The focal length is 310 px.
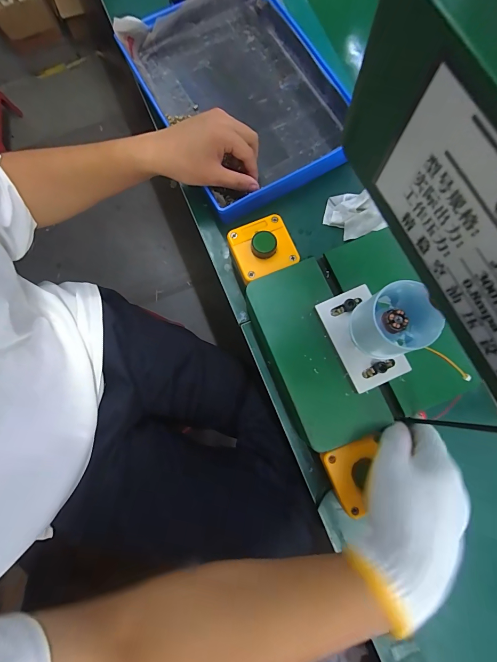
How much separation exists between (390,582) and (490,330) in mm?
221

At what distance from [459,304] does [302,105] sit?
1.615 ft

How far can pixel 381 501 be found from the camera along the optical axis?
0.801 ft

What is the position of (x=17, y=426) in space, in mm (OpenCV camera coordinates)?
(-232, 96, 316)

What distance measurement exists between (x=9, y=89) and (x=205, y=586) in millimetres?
2044

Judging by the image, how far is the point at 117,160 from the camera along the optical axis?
0.370m

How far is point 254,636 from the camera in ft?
0.751

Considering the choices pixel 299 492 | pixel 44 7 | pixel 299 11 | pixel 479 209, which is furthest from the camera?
pixel 44 7

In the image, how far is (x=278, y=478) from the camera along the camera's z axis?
0.399 metres

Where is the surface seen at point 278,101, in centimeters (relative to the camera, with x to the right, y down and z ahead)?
(4.3, -33.4, 45.7)

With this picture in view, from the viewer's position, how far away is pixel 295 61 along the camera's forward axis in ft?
1.521

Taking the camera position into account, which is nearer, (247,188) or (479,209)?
(479,209)

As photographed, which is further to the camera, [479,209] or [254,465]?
[254,465]

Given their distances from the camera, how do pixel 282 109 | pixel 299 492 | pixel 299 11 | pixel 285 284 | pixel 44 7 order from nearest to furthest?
pixel 285 284
pixel 299 492
pixel 282 109
pixel 299 11
pixel 44 7

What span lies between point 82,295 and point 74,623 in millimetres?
387

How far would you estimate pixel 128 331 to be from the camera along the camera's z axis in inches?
18.97

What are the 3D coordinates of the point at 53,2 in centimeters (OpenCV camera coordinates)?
(-81.3, -136.9, 131.3)

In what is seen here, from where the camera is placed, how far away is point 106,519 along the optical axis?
1.216ft

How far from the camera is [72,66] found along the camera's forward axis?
1.427 metres

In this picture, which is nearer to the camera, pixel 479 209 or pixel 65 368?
pixel 479 209

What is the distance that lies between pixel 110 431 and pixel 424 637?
0.438m

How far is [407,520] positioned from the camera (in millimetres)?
231

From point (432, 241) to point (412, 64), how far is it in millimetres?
36
